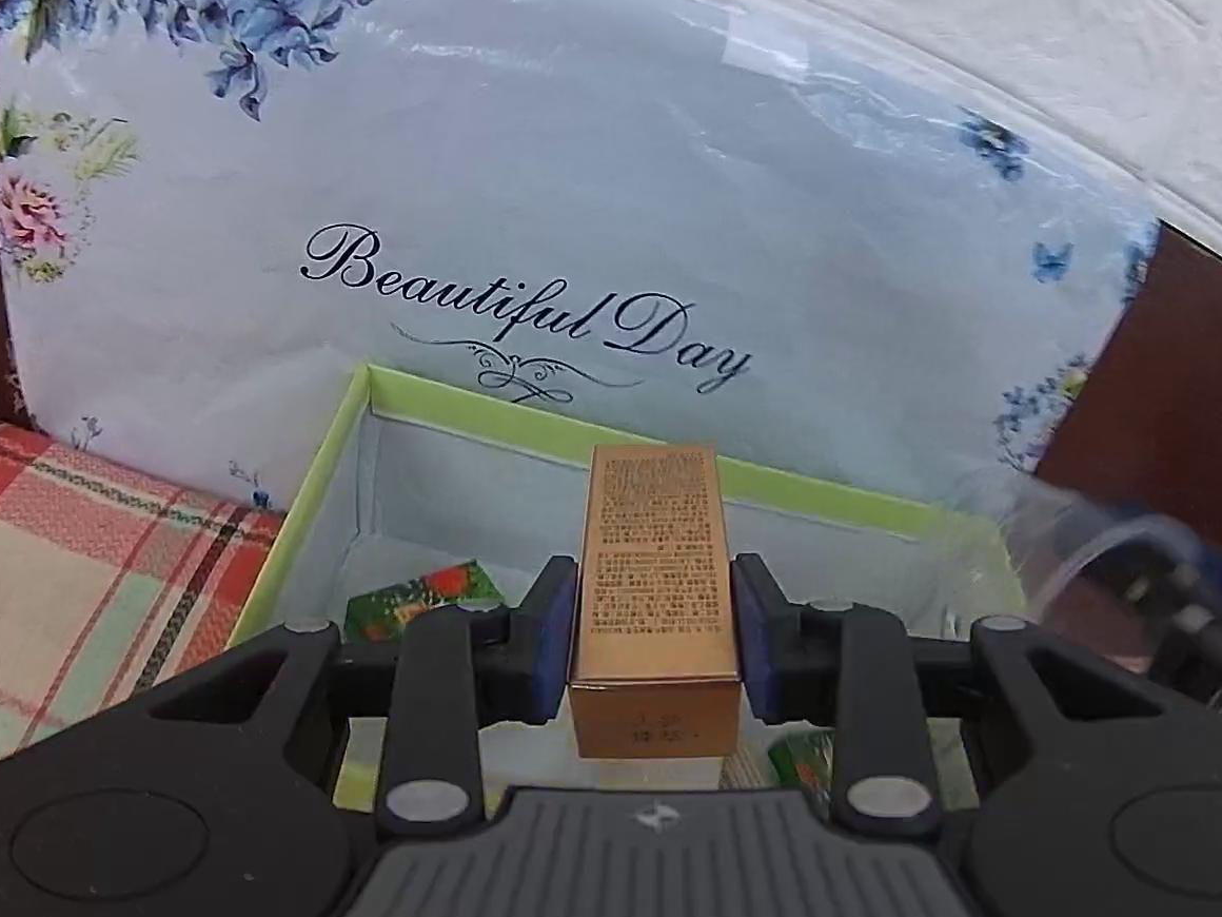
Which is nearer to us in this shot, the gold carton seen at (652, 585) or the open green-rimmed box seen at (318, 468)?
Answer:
The gold carton.
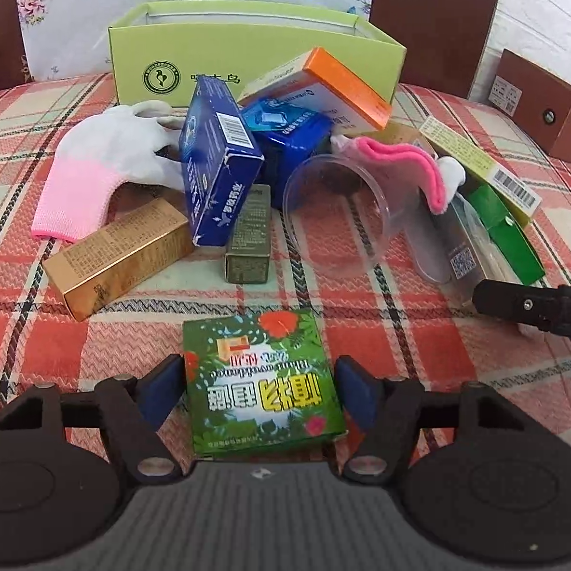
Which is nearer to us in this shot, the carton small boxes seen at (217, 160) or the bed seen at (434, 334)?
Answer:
The carton small boxes.
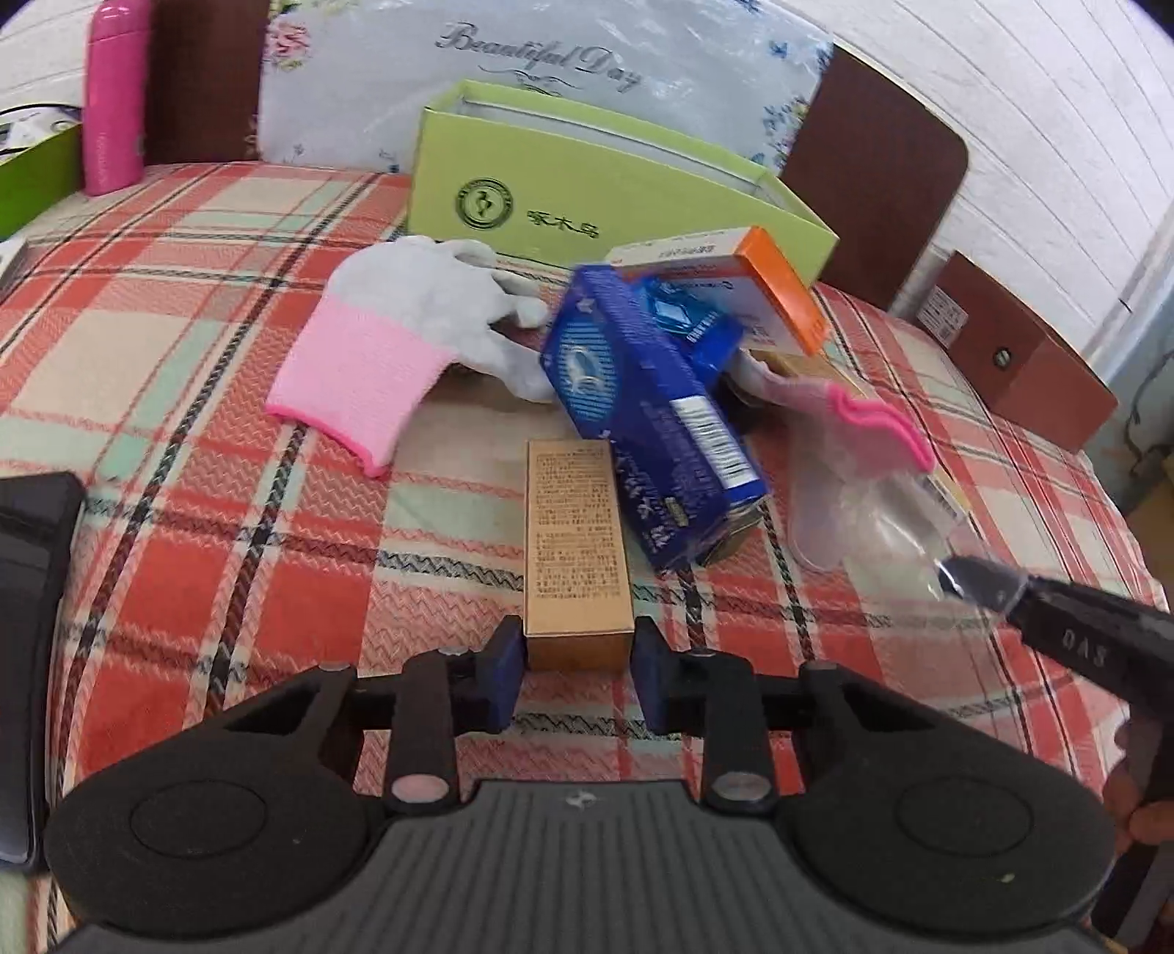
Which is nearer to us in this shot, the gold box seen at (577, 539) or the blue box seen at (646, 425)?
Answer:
The gold box.
